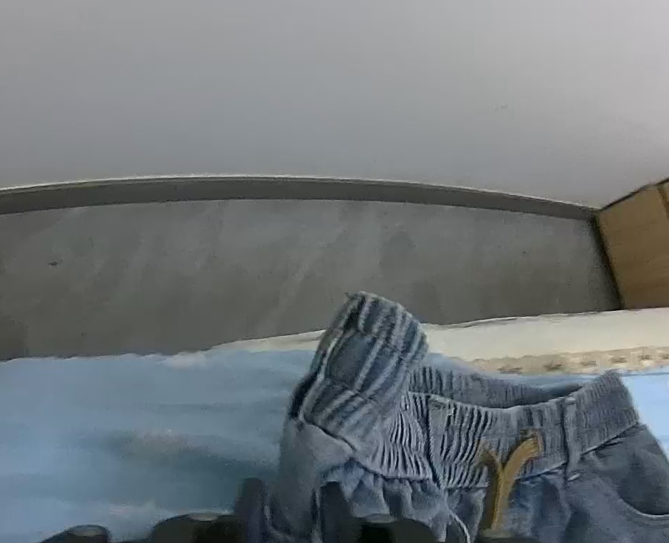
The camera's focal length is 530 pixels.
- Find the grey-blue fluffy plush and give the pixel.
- not in frame
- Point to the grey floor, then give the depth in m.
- (68, 252), 0.776 m
